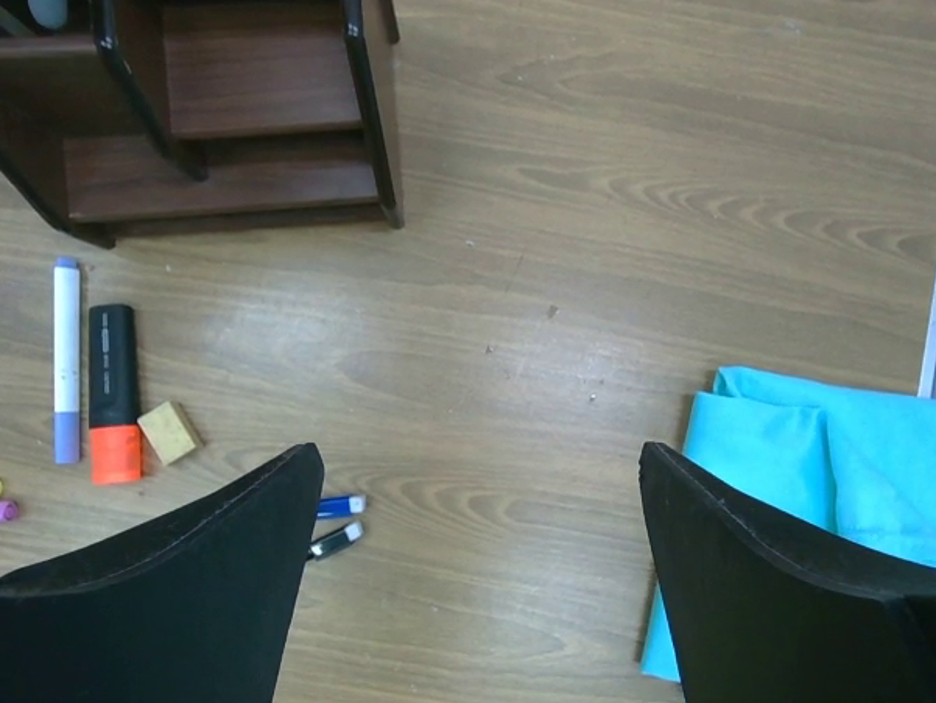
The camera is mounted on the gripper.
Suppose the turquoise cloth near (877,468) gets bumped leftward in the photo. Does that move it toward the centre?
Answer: yes
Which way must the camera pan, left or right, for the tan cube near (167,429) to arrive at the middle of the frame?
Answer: left
